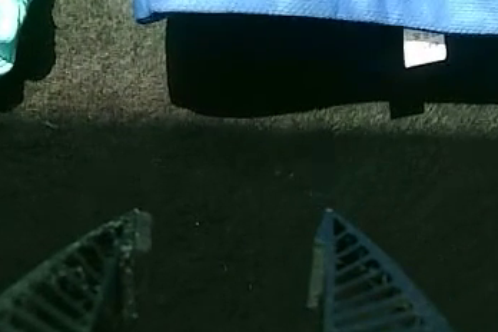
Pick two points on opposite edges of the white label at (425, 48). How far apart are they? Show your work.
Actual size: about 1.5 cm
Edges: (402, 48), (447, 48)
Size in pixels = 447 - 402 = 45 px
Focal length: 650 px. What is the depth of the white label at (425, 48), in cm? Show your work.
Distance from the camera = focal length * actual size / size in pixels = 650 * 1.5 / 45 = 21.7 cm
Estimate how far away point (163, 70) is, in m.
0.245
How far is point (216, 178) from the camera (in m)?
0.249
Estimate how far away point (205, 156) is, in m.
0.248
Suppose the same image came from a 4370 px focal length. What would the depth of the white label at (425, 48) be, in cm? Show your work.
Distance from the camera = focal length * actual size / size in pixels = 4370 * 1.5 / 45 = 145.7 cm
